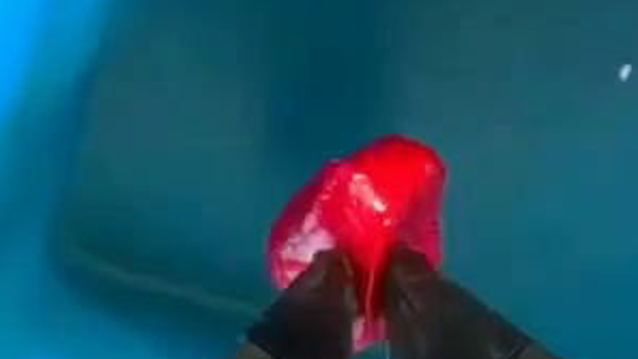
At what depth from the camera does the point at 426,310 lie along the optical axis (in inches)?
3.25

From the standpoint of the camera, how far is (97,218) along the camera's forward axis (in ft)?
0.499

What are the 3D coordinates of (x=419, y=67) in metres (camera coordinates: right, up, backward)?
(0.020, 0.023, -0.140)

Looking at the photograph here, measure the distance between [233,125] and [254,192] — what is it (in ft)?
0.055

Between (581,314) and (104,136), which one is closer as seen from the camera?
(104,136)

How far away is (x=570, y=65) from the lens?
0.469ft

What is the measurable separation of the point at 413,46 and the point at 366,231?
48 millimetres

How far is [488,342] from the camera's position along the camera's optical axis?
74 mm

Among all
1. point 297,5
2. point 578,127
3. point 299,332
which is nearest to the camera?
point 299,332

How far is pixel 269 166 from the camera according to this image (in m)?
0.149

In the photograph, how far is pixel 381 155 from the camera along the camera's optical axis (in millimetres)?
112

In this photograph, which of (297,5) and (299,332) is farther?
(297,5)

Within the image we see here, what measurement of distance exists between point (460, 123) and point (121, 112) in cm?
7.0

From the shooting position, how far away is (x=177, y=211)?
0.153m

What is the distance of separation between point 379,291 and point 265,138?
54 millimetres

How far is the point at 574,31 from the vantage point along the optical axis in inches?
5.47

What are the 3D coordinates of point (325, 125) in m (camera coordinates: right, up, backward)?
(0.001, 0.011, -0.146)

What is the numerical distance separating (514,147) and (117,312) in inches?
3.75

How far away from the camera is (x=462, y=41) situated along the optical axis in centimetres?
13.8

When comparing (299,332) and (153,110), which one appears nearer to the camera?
(299,332)

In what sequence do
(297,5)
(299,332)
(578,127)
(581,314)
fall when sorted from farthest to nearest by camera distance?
1. (581,314)
2. (578,127)
3. (297,5)
4. (299,332)

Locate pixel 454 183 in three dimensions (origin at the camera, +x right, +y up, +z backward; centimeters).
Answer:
(3.0, -0.1, -15.6)
